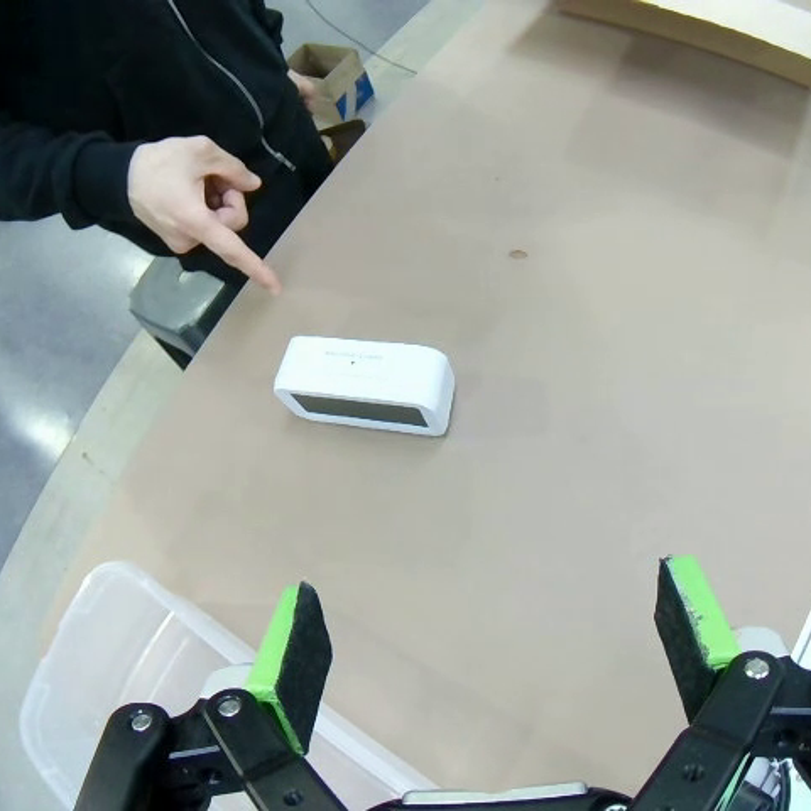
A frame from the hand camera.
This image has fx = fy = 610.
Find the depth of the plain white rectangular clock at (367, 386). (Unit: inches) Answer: 17.7 in
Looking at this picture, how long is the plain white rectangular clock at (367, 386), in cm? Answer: 14.0 cm
